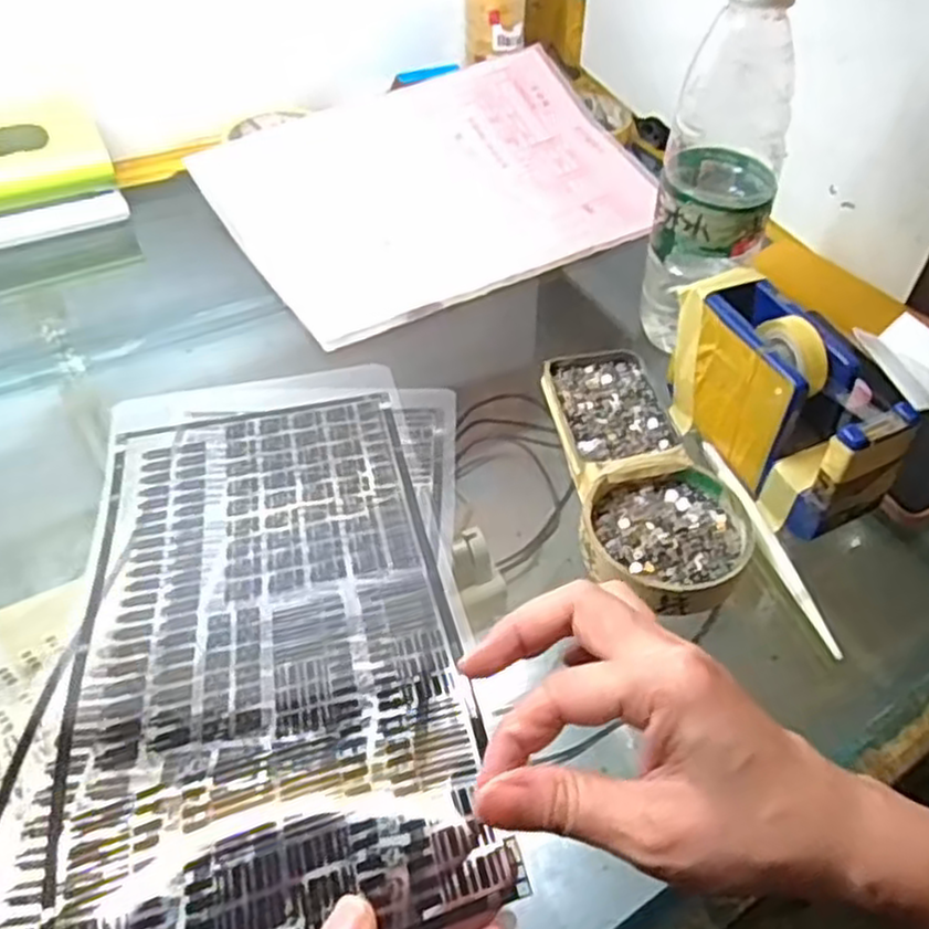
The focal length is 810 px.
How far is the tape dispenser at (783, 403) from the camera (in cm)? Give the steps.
Opposite edges: (679, 310), (889, 490)
Actual size ≈ 14.5 cm
Apparent size = √((889 − 679)² + (490 − 310)²) = 277 px
Depth = focal length × actual size ÷ apparent size = 810 × 14.5 ÷ 277 = 42.4 cm
